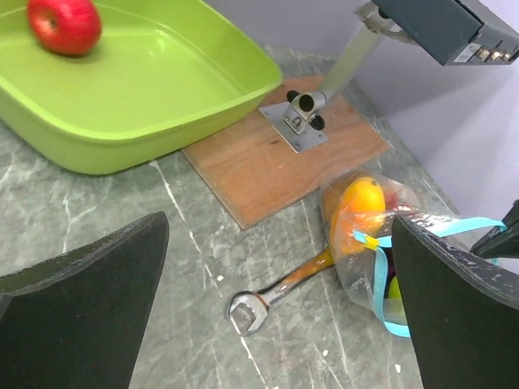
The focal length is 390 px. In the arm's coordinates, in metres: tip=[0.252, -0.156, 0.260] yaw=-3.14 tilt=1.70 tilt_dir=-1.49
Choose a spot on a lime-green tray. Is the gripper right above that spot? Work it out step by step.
Lime-green tray: at (108, 108)
Going straight down, the gripper lands: below the image
Offset right in the image ≈ -0.123 m
Offset up in the image ≈ 0.302 m
Image right, in the arm's axes = (cos(yaw), sin(yaw)) = (cos(-3.14), sin(-3.14)) = (-1.000, -0.002)
Image up, in the arm's axes = (-sin(yaw), cos(yaw)) = (0.002, -1.000)
Move = offset right × image right + offset up × image up = -0.123 × (-1.000, -0.002) + 0.302 × (0.002, -1.000) = (0.124, -0.302) m
Goal = tip + move = (0.252, -0.156) + (0.124, -0.302) = (0.376, -0.458) m
Distance to move = √(0.124² + (-0.302)²) = 0.326 m
Lined up (within 0.02 m)? 0.326 ≥ 0.02, so no
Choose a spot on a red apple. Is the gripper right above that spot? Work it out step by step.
Red apple: at (61, 11)
Going straight down, the gripper lands: below the image
Offset right in the image ≈ -0.210 m
Offset up in the image ≈ 0.354 m
Image right, in the arm's axes = (cos(yaw), sin(yaw)) = (cos(-3.14), sin(-3.14)) = (-1.000, -0.002)
Image up, in the arm's axes = (-sin(yaw), cos(yaw)) = (0.002, -1.000)
Move = offset right × image right + offset up × image up = -0.210 × (-1.000, -0.002) + 0.354 × (0.002, -1.000) = (0.211, -0.354) m
Goal = tip + move = (0.252, -0.156) + (0.211, -0.354) = (0.463, -0.510) m
Distance to move = √(0.211² + (-0.354)²) = 0.412 m
Lined up (within 0.02 m)? 0.412 ≥ 0.02, so no
